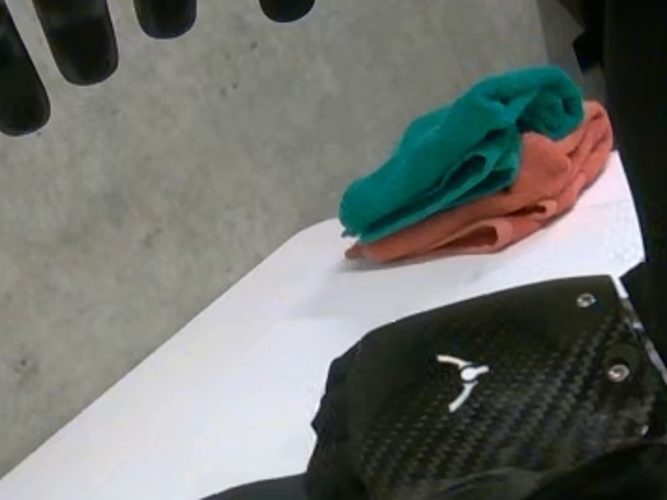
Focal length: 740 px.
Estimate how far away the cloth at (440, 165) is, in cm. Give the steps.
Actual size ≈ 23.4 cm
Opposite edges: (344, 222), (575, 86)
Size in pixels = √((575 - 344)² + (222 - 86)²) = 268 px
Depth = focal length × actual size / size in pixels = 740 × 23.4 / 268 = 64.6 cm
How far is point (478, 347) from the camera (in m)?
0.229
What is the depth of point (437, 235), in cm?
66.3
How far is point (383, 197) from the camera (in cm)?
66.2
